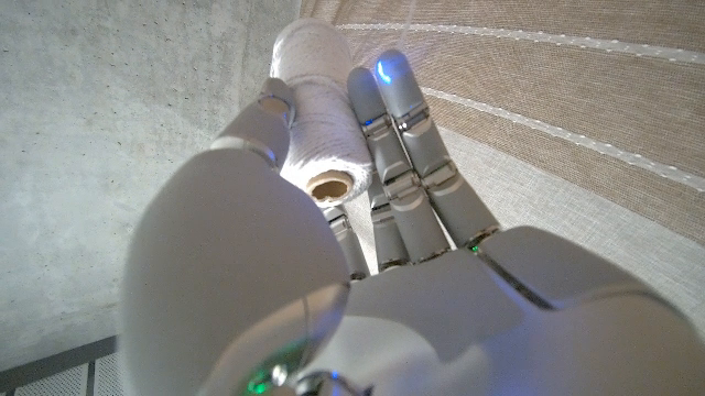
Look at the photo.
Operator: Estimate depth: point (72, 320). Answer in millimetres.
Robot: 951 mm from the camera.
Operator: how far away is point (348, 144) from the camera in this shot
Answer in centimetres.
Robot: It's 11.4 cm away.
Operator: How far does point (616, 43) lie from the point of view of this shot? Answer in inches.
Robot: I'd estimate 12.7 in.
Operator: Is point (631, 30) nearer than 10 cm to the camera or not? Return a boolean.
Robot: false
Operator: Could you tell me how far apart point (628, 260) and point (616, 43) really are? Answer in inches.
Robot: The distance is about 10.3 in.
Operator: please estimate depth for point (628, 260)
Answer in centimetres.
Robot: Estimated at 32.4 cm.
